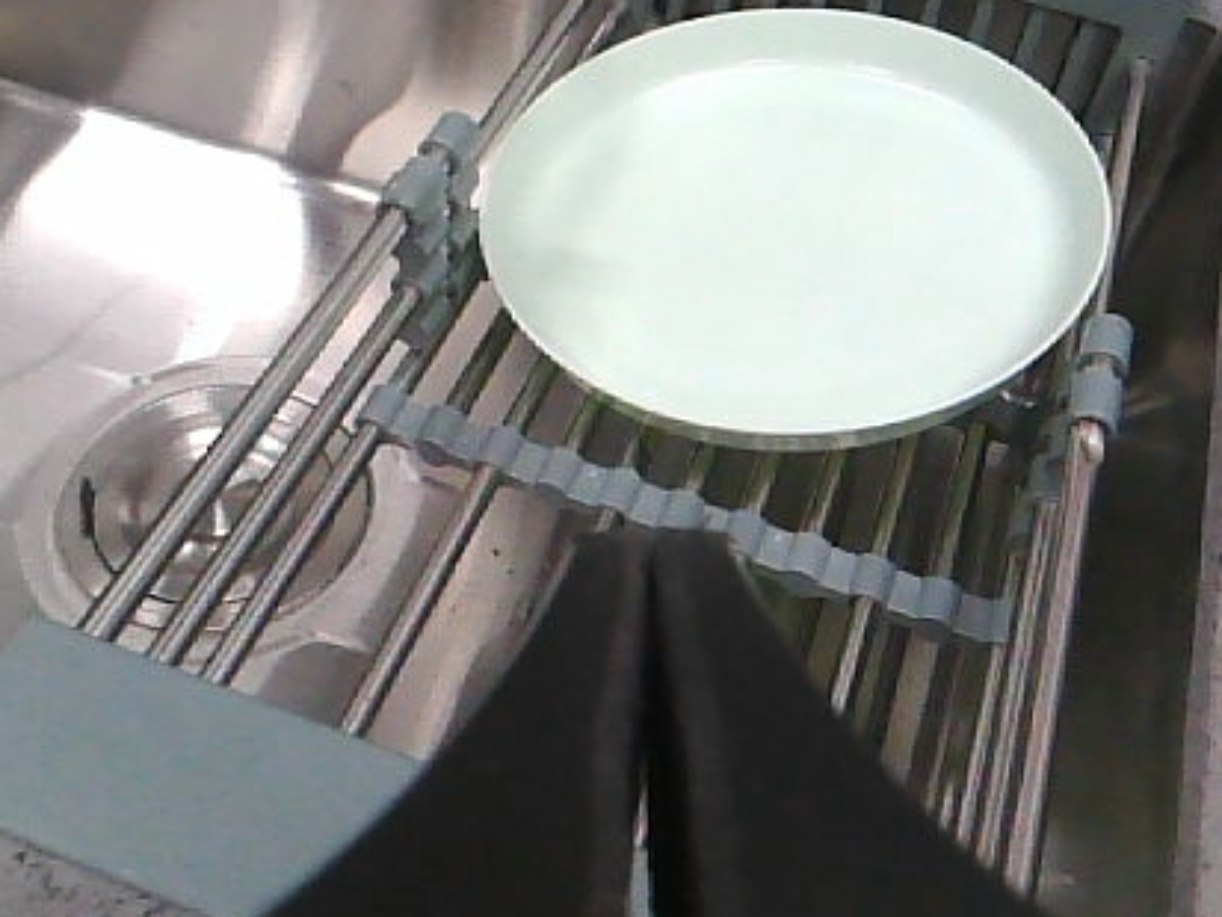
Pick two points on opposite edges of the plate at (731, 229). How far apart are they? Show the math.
Physical size ≈ 17.1 cm
Edges: (480, 229), (1111, 229)
Apparent size = 1111 − 480 = 631 px
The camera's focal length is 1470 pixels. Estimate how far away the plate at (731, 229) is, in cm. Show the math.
Distance from the camera = focal length × physical size / apparent size = 1470 × 17.1 / 631 = 39.8 cm
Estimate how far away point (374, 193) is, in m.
0.61
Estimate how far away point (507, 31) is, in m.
0.54
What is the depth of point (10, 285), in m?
0.57
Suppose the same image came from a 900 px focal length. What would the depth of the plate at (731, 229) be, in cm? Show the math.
Distance from the camera = focal length × physical size / apparent size = 900 × 17.1 / 631 = 24.4 cm
